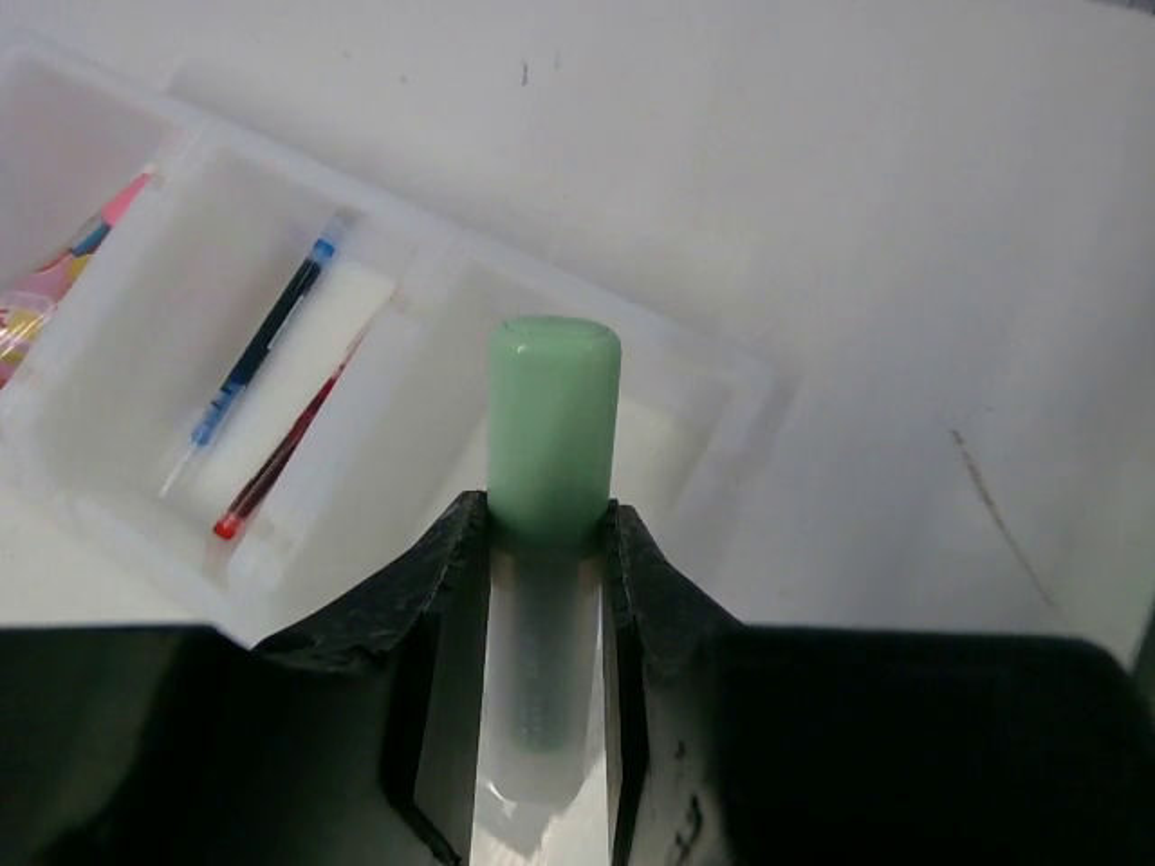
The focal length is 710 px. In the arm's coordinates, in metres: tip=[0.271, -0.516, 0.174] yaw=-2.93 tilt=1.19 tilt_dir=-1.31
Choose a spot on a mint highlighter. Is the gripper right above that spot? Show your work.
Mint highlighter: pixel (553, 426)
Spot straight below the gripper: (548, 518)
Offset right in the image ~ 0.005 m
Offset up in the image ~ 0.012 m
Image right, in the arm's axes = (cos(yaw), sin(yaw)) = (cos(-2.93), sin(-2.93)) = (-0.978, -0.210)
Image up, in the arm's axes = (-sin(yaw), cos(yaw)) = (0.210, -0.978)
Move = offset right * image right + offset up * image up = 0.005 * (-0.978, -0.210) + 0.012 * (0.210, -0.978) = (-0.002, -0.013) m
Goal = tip + move = (0.271, -0.516) + (-0.002, -0.013) = (0.269, -0.529) m
Length of the move = sqrt((-0.002)**2 + (-0.013)**2) = 0.013 m
Lined up (within 0.02 m)? 0.013 < 0.02, so yes
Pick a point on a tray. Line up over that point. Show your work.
Tray: pixel (758, 386)
Spot straight below the gripper: (548, 518)
Offset right in the image ~ 0.052 m
Offset up in the image ~ 0.053 m
Image right, in the arm's axes = (cos(yaw), sin(yaw)) = (cos(-2.93), sin(-2.93)) = (-0.978, -0.210)
Image up, in the arm's axes = (-sin(yaw), cos(yaw)) = (0.210, -0.978)
Move = offset right * image right + offset up * image up = 0.052 * (-0.978, -0.210) + 0.053 * (0.210, -0.978) = (-0.040, -0.063) m
Goal = tip + move = (0.271, -0.516) + (-0.040, -0.063) = (0.231, -0.579) m
Length of the move = sqrt((-0.040)**2 + (-0.063)**2) = 0.075 m
Lined up before moving (within 0.02 m)? 0.075 >= 0.02, so no
